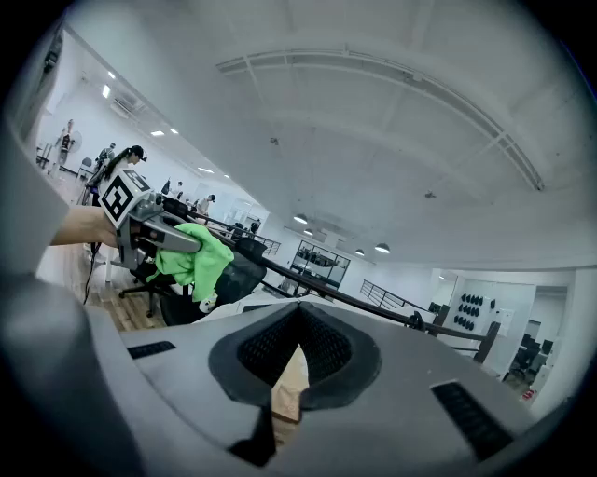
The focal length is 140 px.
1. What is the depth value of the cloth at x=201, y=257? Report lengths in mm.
224 mm
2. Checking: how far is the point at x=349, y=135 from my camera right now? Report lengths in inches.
96.3 in
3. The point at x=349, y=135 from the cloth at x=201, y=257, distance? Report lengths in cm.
326.1 cm
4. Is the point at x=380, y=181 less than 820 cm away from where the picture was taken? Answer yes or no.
yes
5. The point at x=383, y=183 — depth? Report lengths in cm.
335.7 cm
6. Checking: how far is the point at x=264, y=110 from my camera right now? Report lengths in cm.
232.5 cm
